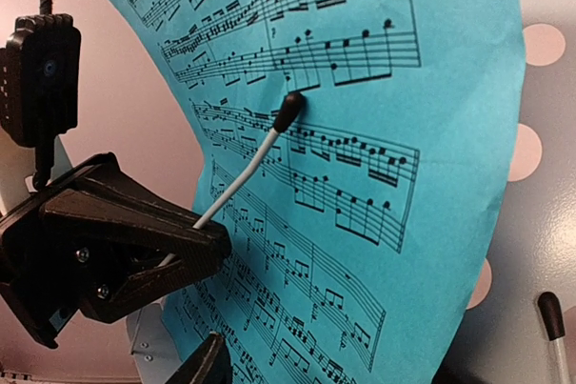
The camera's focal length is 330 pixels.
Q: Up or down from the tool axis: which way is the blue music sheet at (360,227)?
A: up
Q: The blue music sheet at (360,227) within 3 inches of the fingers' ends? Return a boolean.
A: true
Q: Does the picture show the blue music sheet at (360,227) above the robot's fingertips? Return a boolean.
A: true
